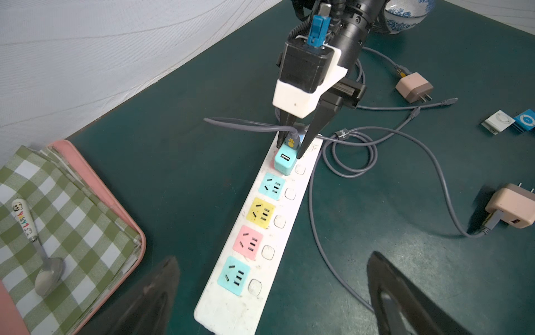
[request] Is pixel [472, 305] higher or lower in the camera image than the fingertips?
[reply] Lower
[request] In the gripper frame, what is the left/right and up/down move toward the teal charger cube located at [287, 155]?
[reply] Right 3.1 centimetres, then down 2.0 centimetres
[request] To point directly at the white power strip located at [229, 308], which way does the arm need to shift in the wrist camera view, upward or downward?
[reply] Down
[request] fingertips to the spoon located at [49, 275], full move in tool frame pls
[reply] Left 31.0 centimetres, then down 17.0 centimetres, then forward 10.9 centimetres
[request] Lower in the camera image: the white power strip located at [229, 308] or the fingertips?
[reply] The white power strip located at [229, 308]
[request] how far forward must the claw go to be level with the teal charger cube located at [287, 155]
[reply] 17.0 centimetres
